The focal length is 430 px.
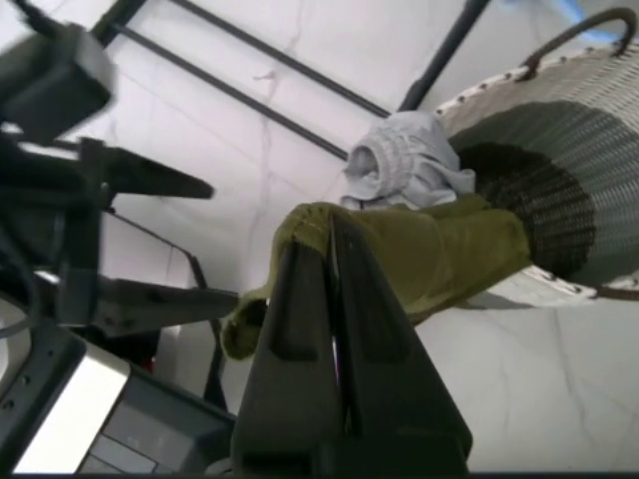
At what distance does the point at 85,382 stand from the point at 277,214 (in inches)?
24.21

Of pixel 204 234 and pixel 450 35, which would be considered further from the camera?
pixel 204 234

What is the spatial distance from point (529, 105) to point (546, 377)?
0.592 m

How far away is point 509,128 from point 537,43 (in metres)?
0.520

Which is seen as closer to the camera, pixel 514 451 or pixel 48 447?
pixel 48 447

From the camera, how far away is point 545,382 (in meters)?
0.964

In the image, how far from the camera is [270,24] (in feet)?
3.530

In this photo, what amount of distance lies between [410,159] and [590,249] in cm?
60.1

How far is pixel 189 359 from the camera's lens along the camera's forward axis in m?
0.647

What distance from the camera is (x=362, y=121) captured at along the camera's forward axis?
40.97 inches

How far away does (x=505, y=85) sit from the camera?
584 mm

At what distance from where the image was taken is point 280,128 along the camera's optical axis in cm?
101.5

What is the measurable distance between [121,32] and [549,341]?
1228mm

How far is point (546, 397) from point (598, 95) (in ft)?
2.039

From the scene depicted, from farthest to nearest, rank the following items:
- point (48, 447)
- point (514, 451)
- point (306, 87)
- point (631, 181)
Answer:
point (306, 87) → point (514, 451) → point (631, 181) → point (48, 447)

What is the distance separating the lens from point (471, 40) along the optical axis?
1.134m

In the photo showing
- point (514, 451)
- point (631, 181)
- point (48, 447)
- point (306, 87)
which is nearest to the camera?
point (48, 447)

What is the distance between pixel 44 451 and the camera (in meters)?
0.377

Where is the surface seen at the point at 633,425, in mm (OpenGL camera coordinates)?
(672, -400, -969)

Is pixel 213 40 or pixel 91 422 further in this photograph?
pixel 213 40

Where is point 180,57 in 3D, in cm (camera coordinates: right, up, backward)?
(-33.8, 44.2, -102.1)

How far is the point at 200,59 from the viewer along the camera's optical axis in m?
1.030

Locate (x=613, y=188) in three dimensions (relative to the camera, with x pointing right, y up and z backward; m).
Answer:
(0.547, 0.096, -0.843)
